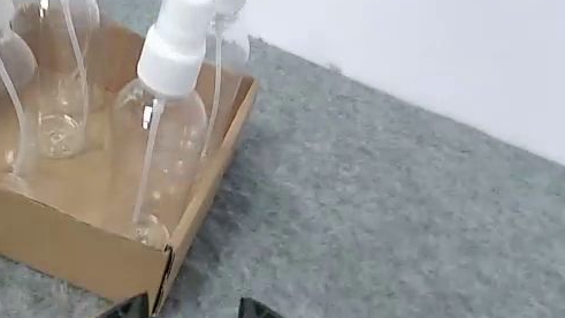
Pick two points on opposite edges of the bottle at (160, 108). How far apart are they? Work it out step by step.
Real span ≈ 3.6 cm
Opposite edges: (114, 105), (204, 111)
Span in the image = √((204 - 114)² + (111 - 105)²) = 90 px
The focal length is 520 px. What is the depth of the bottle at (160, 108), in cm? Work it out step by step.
Depth = focal length × real span / span in the image = 520 × 3.6 / 90 = 20.8 cm
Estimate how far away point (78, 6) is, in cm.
24.7
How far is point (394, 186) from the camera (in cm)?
33.4
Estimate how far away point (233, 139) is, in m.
0.252
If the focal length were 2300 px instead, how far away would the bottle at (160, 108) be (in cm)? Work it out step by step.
Depth = focal length × real span / span in the image = 2300 × 3.6 / 90 = 92.0 cm
